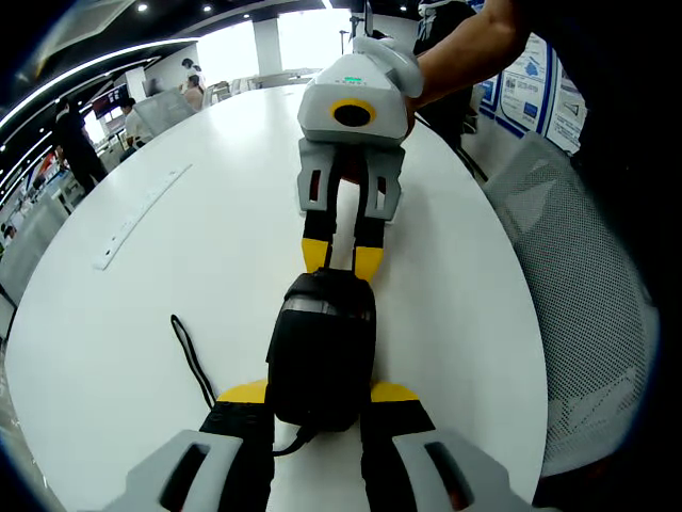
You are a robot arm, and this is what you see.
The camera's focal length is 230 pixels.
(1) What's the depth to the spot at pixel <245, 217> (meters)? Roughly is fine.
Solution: 0.26 m
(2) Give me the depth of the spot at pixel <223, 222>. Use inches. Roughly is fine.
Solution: 10 in
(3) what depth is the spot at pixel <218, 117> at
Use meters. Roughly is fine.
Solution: 0.69 m
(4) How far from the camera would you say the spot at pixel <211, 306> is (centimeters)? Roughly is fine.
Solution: 19 cm
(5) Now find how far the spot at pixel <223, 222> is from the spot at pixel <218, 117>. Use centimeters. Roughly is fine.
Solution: 77 cm
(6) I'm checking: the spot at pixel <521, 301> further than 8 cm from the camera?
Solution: yes
